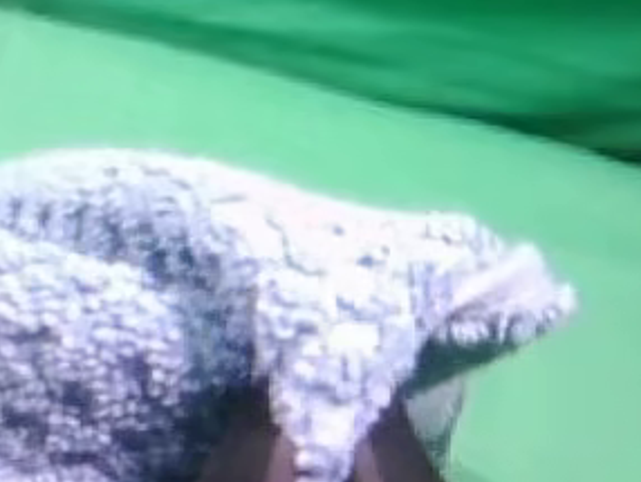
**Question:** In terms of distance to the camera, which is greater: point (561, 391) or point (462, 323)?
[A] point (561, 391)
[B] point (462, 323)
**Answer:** [A]

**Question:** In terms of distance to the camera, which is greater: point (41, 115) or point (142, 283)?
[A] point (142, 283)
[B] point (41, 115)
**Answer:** [B]

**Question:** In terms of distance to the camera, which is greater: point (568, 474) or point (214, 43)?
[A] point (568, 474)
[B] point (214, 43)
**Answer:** [B]

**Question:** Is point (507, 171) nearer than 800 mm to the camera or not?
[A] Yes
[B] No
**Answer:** [A]

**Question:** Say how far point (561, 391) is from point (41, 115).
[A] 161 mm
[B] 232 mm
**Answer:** [B]

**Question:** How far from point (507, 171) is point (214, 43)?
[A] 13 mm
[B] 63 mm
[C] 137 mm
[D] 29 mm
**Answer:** [C]

